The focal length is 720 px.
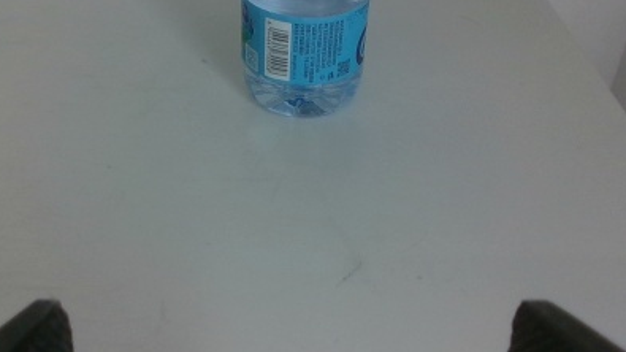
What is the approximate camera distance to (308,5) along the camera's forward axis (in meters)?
0.33

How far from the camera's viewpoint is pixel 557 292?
11.24 inches

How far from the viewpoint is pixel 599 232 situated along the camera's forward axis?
1.026 ft

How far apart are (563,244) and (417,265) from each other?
0.204 ft

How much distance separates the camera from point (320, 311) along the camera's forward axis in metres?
0.27

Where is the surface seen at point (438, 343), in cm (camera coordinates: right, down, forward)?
(4.5, 6.0, 26.4)

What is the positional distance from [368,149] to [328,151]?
19mm

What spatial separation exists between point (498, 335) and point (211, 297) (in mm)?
106

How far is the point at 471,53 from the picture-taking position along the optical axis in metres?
0.43

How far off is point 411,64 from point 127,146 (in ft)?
0.56

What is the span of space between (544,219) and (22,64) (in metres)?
0.29

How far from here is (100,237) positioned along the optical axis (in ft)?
0.98

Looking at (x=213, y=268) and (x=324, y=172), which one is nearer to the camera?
(x=213, y=268)

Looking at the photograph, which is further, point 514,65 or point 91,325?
point 514,65

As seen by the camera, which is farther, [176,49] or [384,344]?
[176,49]

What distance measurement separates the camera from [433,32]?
0.45 m

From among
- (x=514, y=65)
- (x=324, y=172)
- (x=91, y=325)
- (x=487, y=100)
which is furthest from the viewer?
(x=514, y=65)

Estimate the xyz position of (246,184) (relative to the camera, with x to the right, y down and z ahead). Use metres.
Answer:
(-0.031, 0.004, 0.328)

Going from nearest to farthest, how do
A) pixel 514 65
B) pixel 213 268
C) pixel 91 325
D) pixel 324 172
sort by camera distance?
pixel 91 325 → pixel 213 268 → pixel 324 172 → pixel 514 65

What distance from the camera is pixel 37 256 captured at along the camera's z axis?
0.944ft

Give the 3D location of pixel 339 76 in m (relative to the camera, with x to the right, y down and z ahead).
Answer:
(0.013, -0.050, 0.360)

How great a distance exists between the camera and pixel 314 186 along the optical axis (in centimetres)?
32.9

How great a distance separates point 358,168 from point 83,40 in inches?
7.86
